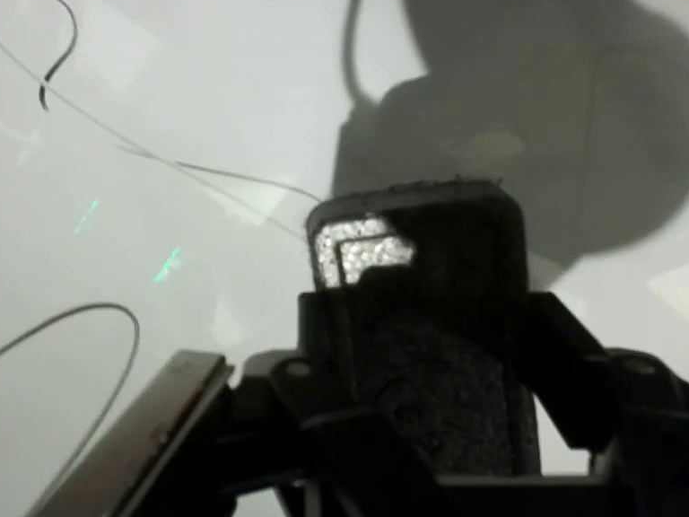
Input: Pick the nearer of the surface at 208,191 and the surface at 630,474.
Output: the surface at 630,474
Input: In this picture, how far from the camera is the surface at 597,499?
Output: 0.095 metres
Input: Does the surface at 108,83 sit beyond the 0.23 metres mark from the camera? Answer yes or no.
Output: yes
